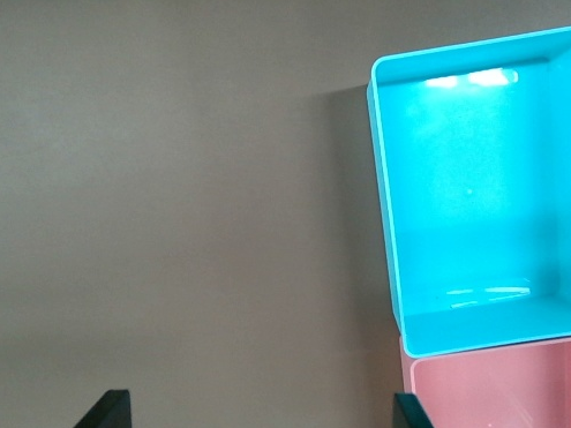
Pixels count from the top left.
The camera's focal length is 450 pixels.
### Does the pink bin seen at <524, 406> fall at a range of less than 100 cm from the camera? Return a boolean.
True

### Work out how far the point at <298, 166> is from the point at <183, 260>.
Roughly 18.5 cm.

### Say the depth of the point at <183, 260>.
Roughly 56.5 cm.

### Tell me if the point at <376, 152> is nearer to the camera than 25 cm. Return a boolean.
False

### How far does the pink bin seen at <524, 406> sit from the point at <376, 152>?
Roughly 39.3 cm.

